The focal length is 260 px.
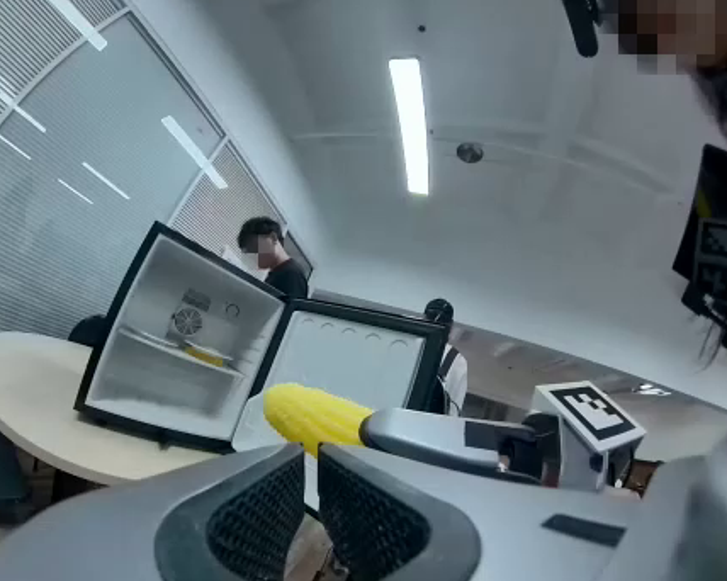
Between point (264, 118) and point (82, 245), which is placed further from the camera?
point (264, 118)

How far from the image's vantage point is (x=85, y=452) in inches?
8.93

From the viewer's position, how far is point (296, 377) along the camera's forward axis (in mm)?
546

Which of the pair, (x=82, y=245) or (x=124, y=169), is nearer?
(x=82, y=245)

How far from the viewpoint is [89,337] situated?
71.1cm

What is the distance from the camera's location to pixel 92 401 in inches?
12.31

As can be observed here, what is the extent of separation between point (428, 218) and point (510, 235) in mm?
969

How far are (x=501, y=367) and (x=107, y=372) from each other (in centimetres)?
385.6

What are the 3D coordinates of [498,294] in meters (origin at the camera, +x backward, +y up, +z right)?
(-2.670, -0.028, 1.429)

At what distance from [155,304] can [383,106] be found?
2.502 metres

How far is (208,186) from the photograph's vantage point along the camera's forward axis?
4.996ft

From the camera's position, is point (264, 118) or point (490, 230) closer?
point (264, 118)

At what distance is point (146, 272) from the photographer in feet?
1.784

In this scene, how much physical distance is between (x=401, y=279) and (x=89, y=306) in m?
2.815

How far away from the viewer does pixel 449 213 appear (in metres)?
3.045

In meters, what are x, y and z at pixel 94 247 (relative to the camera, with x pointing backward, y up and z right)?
(-0.878, 0.268, -1.365)

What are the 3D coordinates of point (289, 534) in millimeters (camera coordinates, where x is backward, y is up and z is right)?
(-75, -100, -25)

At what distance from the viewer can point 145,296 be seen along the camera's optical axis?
54.5 cm

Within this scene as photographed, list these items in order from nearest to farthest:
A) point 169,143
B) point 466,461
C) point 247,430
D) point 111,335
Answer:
point 466,461, point 111,335, point 247,430, point 169,143

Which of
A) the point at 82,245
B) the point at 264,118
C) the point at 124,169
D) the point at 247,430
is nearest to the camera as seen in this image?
the point at 247,430

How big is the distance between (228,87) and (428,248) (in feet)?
8.290

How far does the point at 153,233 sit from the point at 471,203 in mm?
3059

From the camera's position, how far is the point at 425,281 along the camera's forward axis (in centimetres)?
290.4
